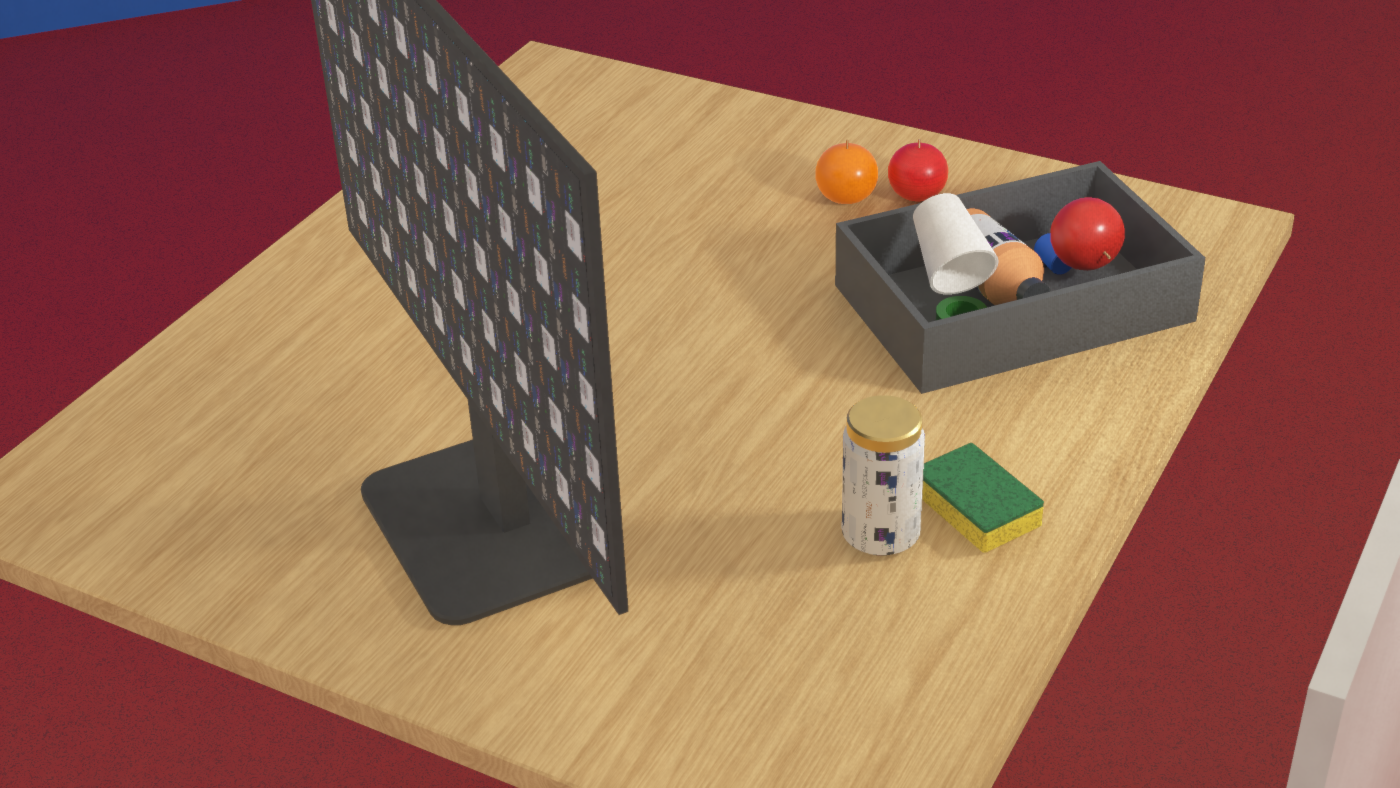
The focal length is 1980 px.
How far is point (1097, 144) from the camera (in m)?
3.655
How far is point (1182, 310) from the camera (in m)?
1.933
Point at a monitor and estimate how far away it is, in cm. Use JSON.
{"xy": [487, 306], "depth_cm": 150.2}
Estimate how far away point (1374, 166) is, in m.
3.562
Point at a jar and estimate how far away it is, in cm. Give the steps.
Location: (882, 475)
Edges: (881, 555), (885, 395)
Span in pixels = √((885 − 881)² + (555 − 395)²) = 160 px
Real span ≈ 13.8 cm
Depth = focal length × real span ÷ span in pixels = 1980 × 13.8 ÷ 160 = 170.8 cm
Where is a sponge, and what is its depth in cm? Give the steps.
Location: (980, 497)
Edges: (935, 458), (1022, 534)
Span in pixels = √((1022 − 935)² + (534 − 458)²) = 116 px
Real span ≈ 10.5 cm
Depth = focal length × real span ÷ span in pixels = 1980 × 10.5 ÷ 116 = 179.2 cm
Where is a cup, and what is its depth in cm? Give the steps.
Location: (952, 245)
Edges: (944, 194), (968, 289)
Span in pixels = √((968 − 944)² + (289 − 194)²) = 98 px
Real span ≈ 9.6 cm
Depth = focal length × real span ÷ span in pixels = 1980 × 9.6 ÷ 98 = 194.0 cm
